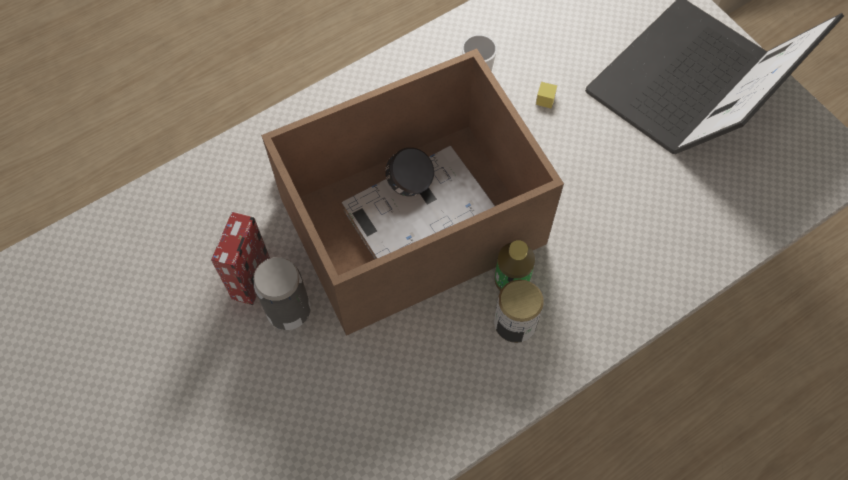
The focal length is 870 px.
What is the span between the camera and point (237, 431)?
56.43 inches

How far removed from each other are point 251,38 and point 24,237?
864 mm

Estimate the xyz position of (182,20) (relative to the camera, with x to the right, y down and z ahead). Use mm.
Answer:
(-735, -668, 2648)

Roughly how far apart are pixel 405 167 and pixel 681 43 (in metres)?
0.654

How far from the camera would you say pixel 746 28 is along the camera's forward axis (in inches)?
103.36

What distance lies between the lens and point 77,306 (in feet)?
5.028

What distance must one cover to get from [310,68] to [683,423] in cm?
142.9

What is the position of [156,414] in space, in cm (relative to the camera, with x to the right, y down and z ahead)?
(-44.5, 29.0, 144.7)

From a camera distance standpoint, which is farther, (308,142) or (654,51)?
(654,51)

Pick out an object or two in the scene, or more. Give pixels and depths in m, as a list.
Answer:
- block (546, 94): 1.688 m
- jar (282, 293): 1.385 m

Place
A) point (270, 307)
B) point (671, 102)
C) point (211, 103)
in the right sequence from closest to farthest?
point (270, 307) < point (671, 102) < point (211, 103)

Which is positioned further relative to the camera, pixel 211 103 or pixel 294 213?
pixel 211 103

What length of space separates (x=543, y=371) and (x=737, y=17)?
1.654 meters

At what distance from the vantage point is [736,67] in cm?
174.0

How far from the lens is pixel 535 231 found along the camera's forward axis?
4.931 ft

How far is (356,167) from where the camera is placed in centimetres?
162.8

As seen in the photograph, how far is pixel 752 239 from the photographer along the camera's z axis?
1585 mm

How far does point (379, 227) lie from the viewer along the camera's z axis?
1564 mm
